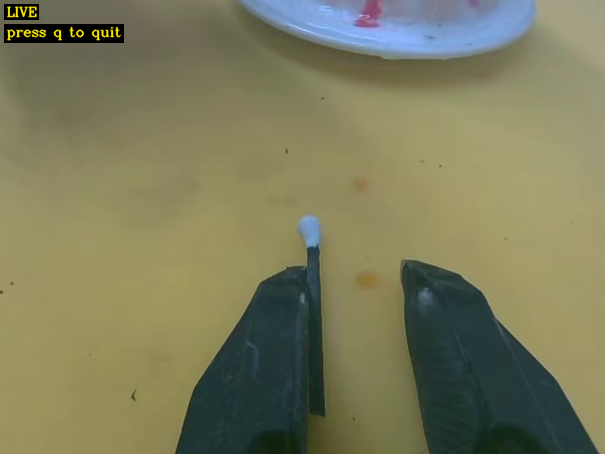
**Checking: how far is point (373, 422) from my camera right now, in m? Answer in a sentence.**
Seen from the camera, point (373, 422) lies at a depth of 0.087 meters.

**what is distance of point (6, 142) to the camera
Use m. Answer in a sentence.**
As far as I can tell, point (6, 142) is 0.131 meters from the camera.

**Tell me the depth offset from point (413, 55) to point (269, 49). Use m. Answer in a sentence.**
With point (413, 55) set to zero depth, point (269, 49) sits at 0.025 meters.

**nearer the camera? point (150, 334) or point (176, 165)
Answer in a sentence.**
Depth-wise, of point (150, 334) and point (176, 165), the nearer is point (150, 334).

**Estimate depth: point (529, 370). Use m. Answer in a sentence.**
Point (529, 370) is at a depth of 0.066 meters.

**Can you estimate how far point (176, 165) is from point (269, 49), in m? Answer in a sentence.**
The vector from point (269, 49) to point (176, 165) has a length of 0.069 meters.

